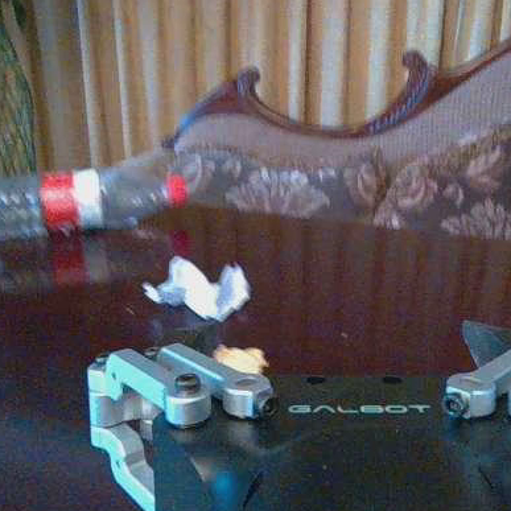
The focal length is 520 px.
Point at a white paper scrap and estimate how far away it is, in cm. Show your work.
Pixel: (185, 287)
Endpoints: (163, 282), (248, 296)
Apparent span = sqrt((248 - 163)^2 + (296 - 282)^2) = 86 px
Real span ≈ 6.7 cm
Depth = focal length * real span / apparent span = 520 * 6.7 / 86 = 40.5 cm
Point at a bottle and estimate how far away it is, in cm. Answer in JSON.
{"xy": [115, 196], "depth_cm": 54.5}
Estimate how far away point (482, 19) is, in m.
2.014
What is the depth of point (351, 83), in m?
2.252
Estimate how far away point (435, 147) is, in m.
1.614
